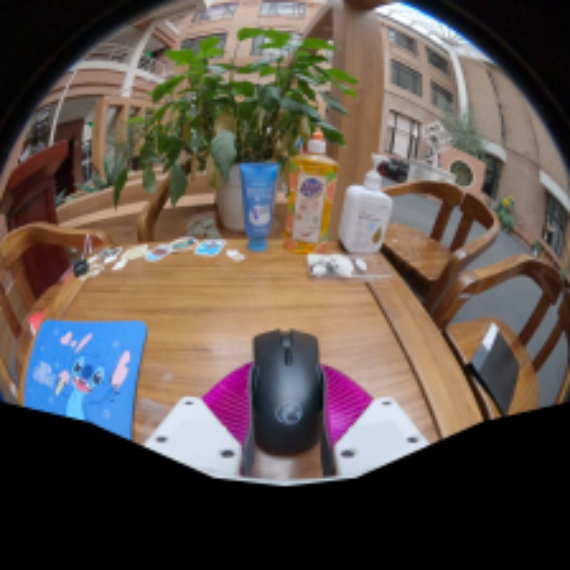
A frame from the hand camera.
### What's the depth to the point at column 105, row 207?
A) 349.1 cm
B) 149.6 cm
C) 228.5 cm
B)

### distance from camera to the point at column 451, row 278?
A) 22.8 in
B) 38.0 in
A)

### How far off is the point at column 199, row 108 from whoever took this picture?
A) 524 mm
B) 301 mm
A)

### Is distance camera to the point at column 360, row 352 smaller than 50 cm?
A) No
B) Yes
B)

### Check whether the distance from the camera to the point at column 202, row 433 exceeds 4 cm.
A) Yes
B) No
A)

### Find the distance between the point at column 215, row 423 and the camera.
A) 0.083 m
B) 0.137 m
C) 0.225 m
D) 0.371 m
A)

